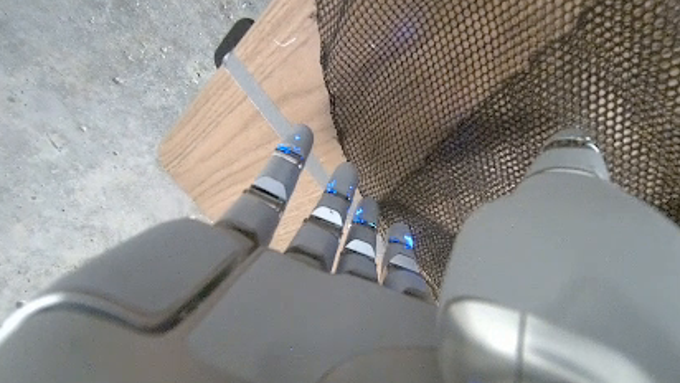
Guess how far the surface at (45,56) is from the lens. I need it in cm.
about 86.3 cm
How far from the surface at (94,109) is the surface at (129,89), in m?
about 0.084 m
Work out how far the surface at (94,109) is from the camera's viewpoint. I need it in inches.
about 34.9 in
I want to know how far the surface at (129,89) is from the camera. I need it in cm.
about 88.6 cm
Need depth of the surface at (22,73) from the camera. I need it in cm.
about 86.5 cm
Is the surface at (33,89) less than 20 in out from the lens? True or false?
false
